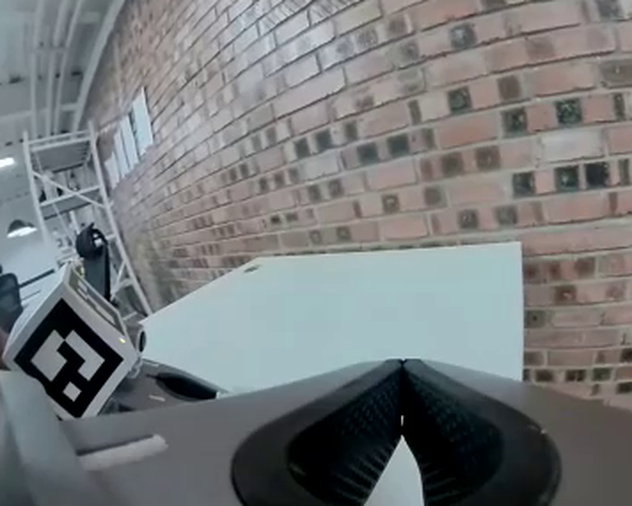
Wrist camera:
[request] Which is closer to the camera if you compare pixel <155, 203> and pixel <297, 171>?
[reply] Pixel <297, 171>
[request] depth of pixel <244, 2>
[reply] Approx. 63.2 cm
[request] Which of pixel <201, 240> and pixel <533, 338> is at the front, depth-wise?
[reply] Pixel <533, 338>
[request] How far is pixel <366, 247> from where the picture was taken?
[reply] Approx. 66.3 cm
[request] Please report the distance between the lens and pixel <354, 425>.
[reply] Approx. 7.9 cm
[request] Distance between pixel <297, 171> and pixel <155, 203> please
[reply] Approx. 113.7 cm
